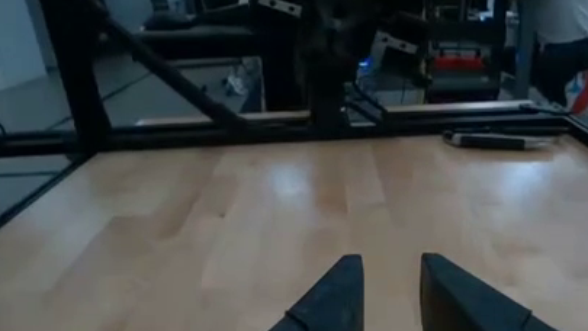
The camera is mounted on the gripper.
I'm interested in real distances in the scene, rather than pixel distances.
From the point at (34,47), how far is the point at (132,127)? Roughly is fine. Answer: They're about 5.3 metres apart.
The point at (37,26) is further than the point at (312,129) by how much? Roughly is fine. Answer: Close to 4.7 metres.
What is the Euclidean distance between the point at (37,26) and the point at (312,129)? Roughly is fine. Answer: About 5.6 metres.
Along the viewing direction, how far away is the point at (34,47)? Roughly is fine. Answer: About 5.3 metres.
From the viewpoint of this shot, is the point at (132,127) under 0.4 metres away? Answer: no
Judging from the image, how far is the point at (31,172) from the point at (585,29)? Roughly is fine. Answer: Looks like 3.0 metres.
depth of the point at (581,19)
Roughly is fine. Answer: Roughly 2.7 metres.
